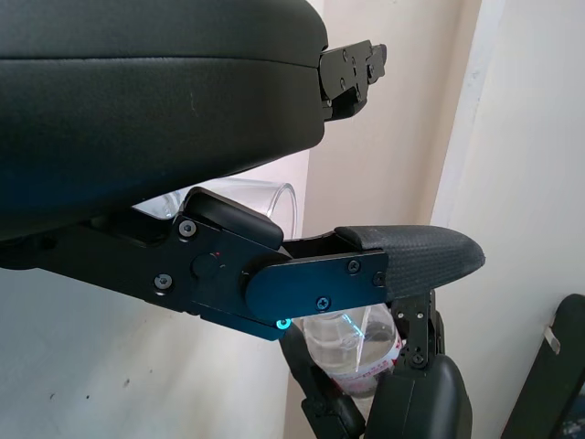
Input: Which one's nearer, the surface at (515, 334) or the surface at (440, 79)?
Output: the surface at (440, 79)
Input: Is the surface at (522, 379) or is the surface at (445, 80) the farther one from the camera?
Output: the surface at (522, 379)
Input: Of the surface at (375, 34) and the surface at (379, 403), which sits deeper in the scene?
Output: the surface at (375, 34)
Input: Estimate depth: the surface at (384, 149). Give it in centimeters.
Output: about 59.3 cm
